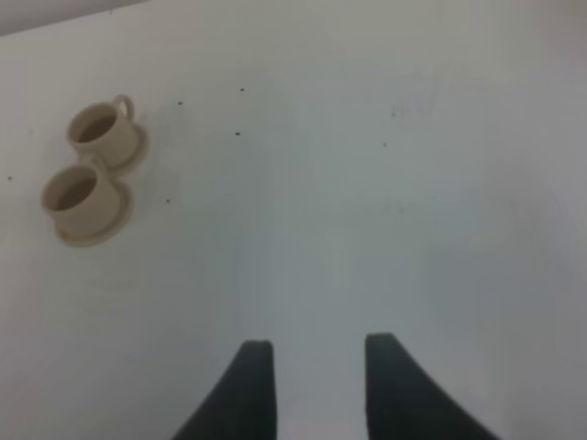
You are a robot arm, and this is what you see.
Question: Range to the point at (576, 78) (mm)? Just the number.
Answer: 490

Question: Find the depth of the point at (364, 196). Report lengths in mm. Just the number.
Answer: 460

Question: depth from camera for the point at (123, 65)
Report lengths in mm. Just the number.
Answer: 659

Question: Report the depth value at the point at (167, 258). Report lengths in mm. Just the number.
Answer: 470

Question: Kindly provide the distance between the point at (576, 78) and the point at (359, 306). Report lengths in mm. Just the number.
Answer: 289

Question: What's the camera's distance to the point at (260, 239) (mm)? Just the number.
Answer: 459

